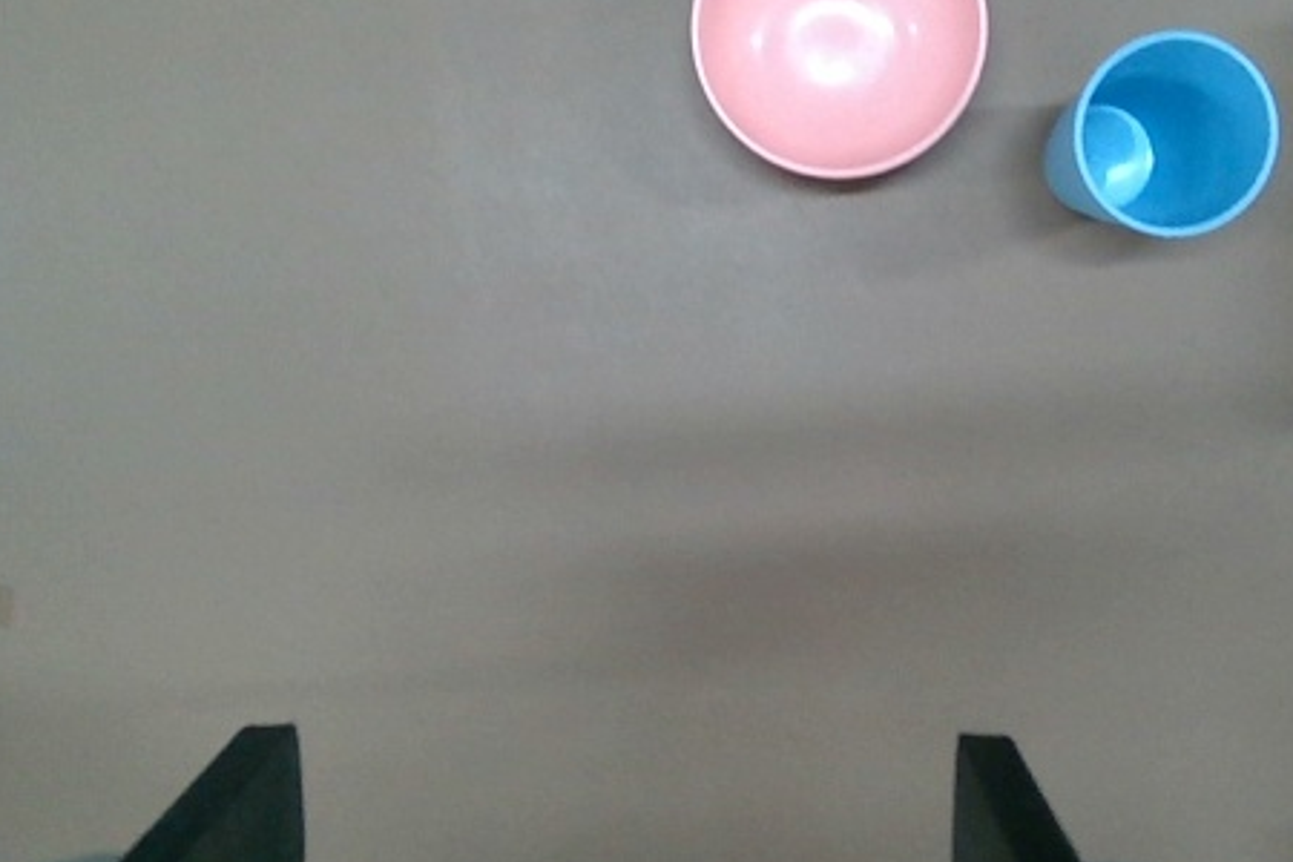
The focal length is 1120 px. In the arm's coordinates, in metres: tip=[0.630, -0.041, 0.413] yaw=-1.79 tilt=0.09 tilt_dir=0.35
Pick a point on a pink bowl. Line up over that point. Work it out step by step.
Pink bowl: at (834, 27)
Where the gripper would land: (723, 434)
Error right in the image: about 0.059 m
Error up in the image: about 0.203 m
Image right, in the arm's axes = (cos(yaw), sin(yaw)) = (cos(-1.79), sin(-1.79)) = (-0.217, -0.976)
Image up, in the arm's axes = (-sin(yaw), cos(yaw)) = (0.976, -0.217)
Move = error right * image right + error up * image up = 0.059 * (-0.217, -0.976) + 0.203 * (0.976, -0.217) = (0.185, -0.102) m
Goal = tip + move = (0.630, -0.041) + (0.185, -0.102) = (0.815, -0.143) m
Distance to move = sqrt(0.185^2 + (-0.102)^2) = 0.211 m
Lined up to begin with (within 0.02 m)? 0.211 >= 0.02, so no
